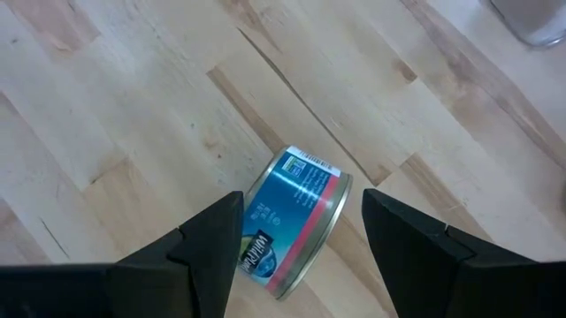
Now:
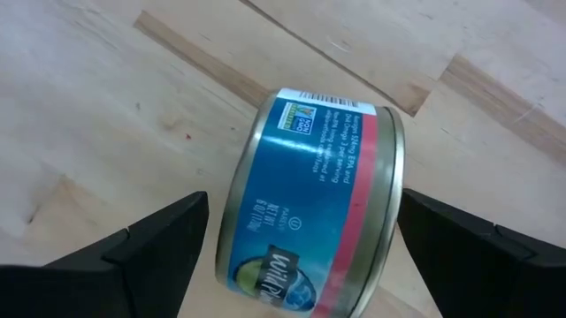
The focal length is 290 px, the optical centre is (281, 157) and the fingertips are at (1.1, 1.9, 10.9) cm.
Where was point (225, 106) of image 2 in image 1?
[250, 143]
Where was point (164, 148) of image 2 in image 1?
[201, 159]
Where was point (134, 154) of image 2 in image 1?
[180, 157]
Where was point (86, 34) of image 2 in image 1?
[174, 71]
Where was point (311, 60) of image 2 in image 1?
[316, 129]
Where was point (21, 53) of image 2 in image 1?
[129, 71]
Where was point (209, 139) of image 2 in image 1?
[232, 161]
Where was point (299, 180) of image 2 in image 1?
[285, 199]
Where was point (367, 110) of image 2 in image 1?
[335, 173]
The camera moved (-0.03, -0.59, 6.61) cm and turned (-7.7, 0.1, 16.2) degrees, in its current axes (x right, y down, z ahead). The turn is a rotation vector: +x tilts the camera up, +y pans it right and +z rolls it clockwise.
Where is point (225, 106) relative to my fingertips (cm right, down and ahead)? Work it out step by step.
Match in image 1: (250, 143)
Lens distortion: small
With the camera's turn undone = (250, 143) rotated by (7.7, -0.1, -16.2) degrees = (241, 113)
Shift in x = 241 - 225 = 16 px
Pixels from centre = 241 - 281 = -40 px
Depth = (focal length * move right - pixels from centre * move ahead) / shift = (290 * (-0.03) - (-40) * 6.61) / 16 = (-8.7 - (-264.4)) / 16 = 255.7 / 16 = 16.0 cm
Right of the camera = (x - centre x) * depth / focal length = (225 - 281) * 16.0 / 290 = -3.1 cm
Down from the camera = (y - centre y) * depth / focal length = (106 - 157) * 16.0 / 290 = -2.8 cm
Offset = (right, down, depth) - fingertips = (-3.1, -2.8, 16.0) - (1.1, 1.9, 10.9) = (-4.2, -4.7, 5.1) cm
Between the fingers? no
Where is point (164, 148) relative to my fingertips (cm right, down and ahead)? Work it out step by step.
Match in image 1: (201, 159)
Lens distortion: small
With the camera's turn undone = (201, 159) rotated by (7.7, -0.1, -16.2) degrees = (198, 143)
Shift in x = 198 - 164 = 34 px
Pixels from centre = 198 - 281 = -83 px
Depth = (focal length * move right - pixels from centre * move ahead) / shift = (290 * (-0.03) - (-83) * 6.61) / 34 = (-8.7 - (-548.63)) / 34 = 539.93 / 34 = 15.9 cm
Right of the camera = (x - centre x) * depth / focal length = (164 - 281) * 15.9 / 290 = -6.4 cm
Down from the camera = (y - centre y) * depth / focal length = (148 - 157) * 15.9 / 290 = -0.5 cm
Offset = (right, down, depth) - fingertips = (-6.4, -0.5, 15.9) - (1.1, 1.9, 10.9) = (-7.5, -2.4, 5.0) cm
Between the fingers? no
